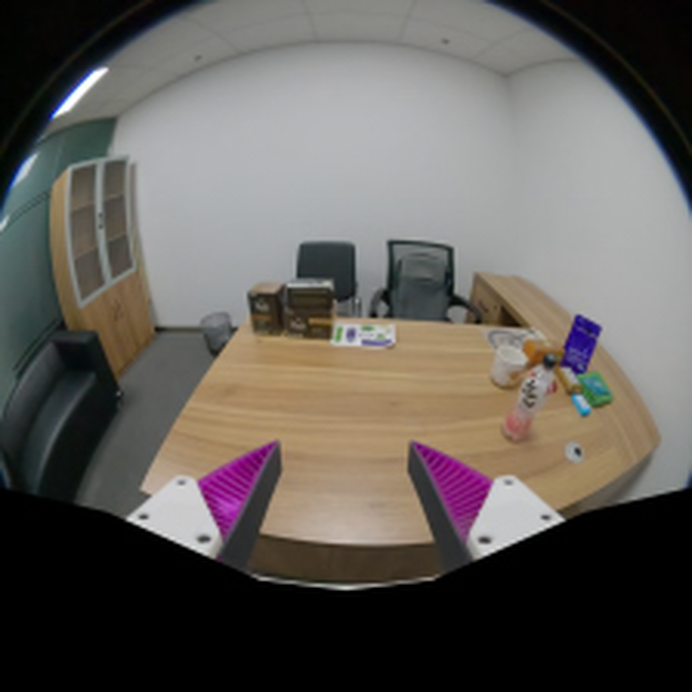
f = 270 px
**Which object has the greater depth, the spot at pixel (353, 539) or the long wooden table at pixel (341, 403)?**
the long wooden table at pixel (341, 403)

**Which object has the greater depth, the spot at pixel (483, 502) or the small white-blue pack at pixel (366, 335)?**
the small white-blue pack at pixel (366, 335)

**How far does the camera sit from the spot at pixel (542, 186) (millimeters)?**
approximately 1155 millimeters

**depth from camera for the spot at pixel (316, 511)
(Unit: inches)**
approximately 15.1 inches

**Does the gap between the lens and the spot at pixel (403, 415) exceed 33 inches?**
no

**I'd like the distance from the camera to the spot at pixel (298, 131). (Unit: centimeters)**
approximately 138.4 centimeters

